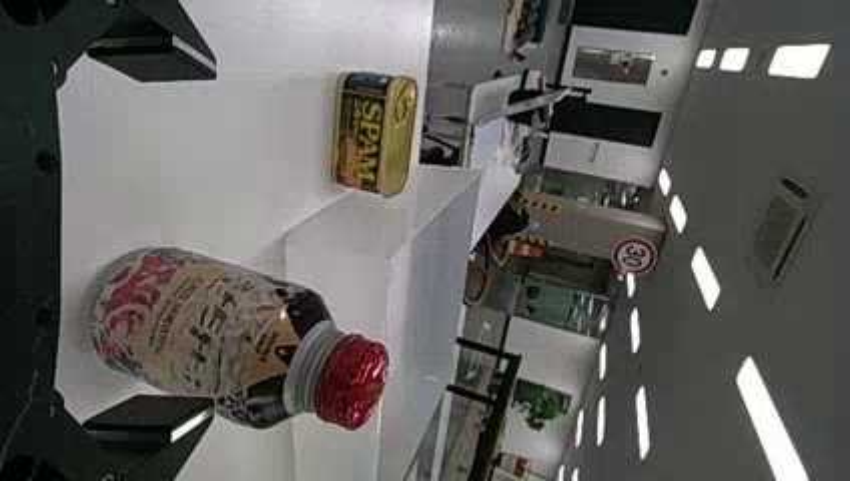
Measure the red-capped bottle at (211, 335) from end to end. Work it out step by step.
Real span ≈ 13.3 cm
Edge pixels: (99, 298), (381, 391)
Span in the image = √((381 - 99)² + (391 - 298)²) = 297 px
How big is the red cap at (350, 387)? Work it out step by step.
Real span ≈ 3.5 cm
Edge pixels: (337, 423), (367, 342)
Span in the image = √((367 - 337)² + (423 - 342)²) = 86 px
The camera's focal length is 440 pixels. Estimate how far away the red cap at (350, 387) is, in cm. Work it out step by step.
Distance from the camera = focal length × real span / span in the image = 440 × 3.5 / 86 = 17.9 cm
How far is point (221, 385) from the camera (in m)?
0.17
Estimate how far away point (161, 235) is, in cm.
22.4
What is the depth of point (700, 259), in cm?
547.4
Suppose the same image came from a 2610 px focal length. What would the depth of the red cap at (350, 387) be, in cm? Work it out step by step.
Distance from the camera = focal length × real span / span in the image = 2610 × 3.5 / 86 = 106.2 cm
